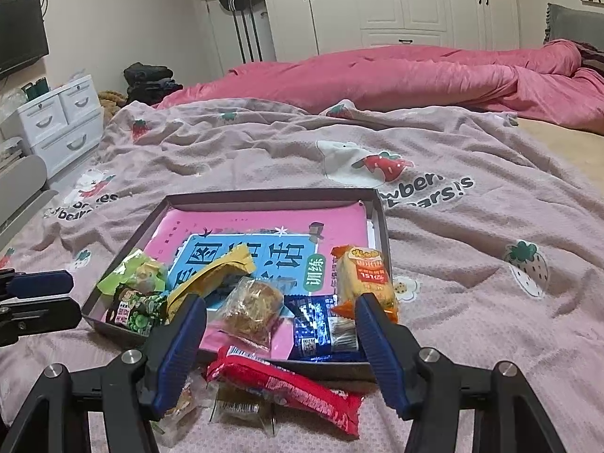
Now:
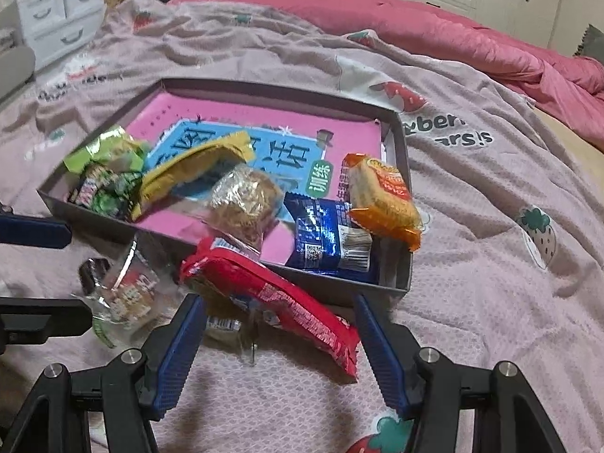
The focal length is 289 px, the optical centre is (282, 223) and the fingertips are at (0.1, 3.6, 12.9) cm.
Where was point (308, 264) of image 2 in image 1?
[306, 354]
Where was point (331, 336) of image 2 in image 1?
[329, 407]
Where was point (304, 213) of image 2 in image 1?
[299, 312]
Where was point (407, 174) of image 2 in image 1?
[388, 253]
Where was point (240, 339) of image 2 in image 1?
[260, 418]
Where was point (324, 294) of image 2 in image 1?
[322, 374]
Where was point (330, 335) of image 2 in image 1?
[327, 406]
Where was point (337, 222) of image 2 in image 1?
[327, 314]
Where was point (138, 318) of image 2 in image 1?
[181, 411]
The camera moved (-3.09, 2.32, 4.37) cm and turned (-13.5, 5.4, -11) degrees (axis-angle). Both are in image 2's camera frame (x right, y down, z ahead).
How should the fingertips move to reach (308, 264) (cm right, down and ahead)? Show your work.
In image 1: (306, 354)
Lens distortion: small
Without the rotation = (306, 354) rotated by (13.5, -5.4, 11) degrees = (261, 278)
Shift in x = 261 − 308 = -47 px
Pixels from centre = 261 − 282 = -21 px
Depth = (focal length × move right − pixels from centre × move ahead) ÷ shift = (289 × (-3.09) − (-21) × 4.37) ÷ (-47) = (-893.01 − (-91.77)) ÷ (-47) = -801.24 ÷ (-47) = 17.0 cm
Right of the camera = (x − centre x) × depth ÷ focal length = (308 − 282) × 17.0 ÷ 289 = 1.5 cm
Down from the camera = (y − centre y) × depth ÷ focal length = (264 − 223) × 17.0 ÷ 289 = 2.4 cm
From the fingertips = (right, down, depth) − fingertips = (1.5, 2.4, 17.0) − (0.1, 3.6, 12.9) = (1.4, -1.2, 4.1) cm
Between the fingers? no
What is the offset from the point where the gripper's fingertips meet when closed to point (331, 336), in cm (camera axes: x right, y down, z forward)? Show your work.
In image 1: (329, 407)
Lens distortion: significant, but it mostly cancels in the depth
Without the rotation = (329, 407) rotated by (13.5, -5.4, 11) degrees = (272, 324)
Shift in x = 272 − 331 = -59 px
Pixels from centre = 272 − 282 = -10 px
Depth = (focal length × move right − pixels from centre × move ahead) ÷ shift = (289 × (-3.09) − (-10) × 4.37) ÷ (-59) = (-893.01 − (-43.7)) ÷ (-59) = -849.31 ÷ (-59) = 14.4 cm
Right of the camera ≈ 2.7 cm
Down from the camera ≈ 6.0 cm
From the fingertips = (right, down, depth) − fingertips = (2.7, 6.0, 14.4) − (0.1, 3.6, 12.9) = (2.6, 2.4, 1.5) cm
Between the fingers? no
